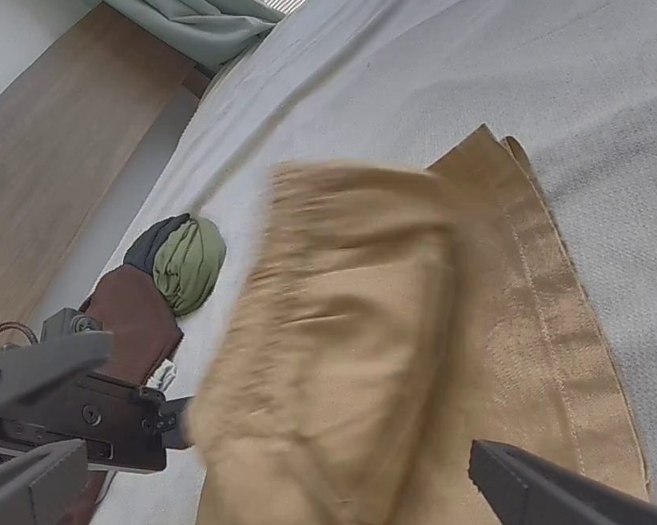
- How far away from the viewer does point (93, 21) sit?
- 105.2 cm
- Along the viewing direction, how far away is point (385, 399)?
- 17.4 cm
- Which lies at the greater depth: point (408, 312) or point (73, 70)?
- point (73, 70)
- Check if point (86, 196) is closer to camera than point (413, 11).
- no
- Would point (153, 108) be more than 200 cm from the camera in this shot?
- no
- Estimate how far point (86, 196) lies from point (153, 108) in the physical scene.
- 37.5 cm
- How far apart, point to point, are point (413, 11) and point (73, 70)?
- 101.6 cm
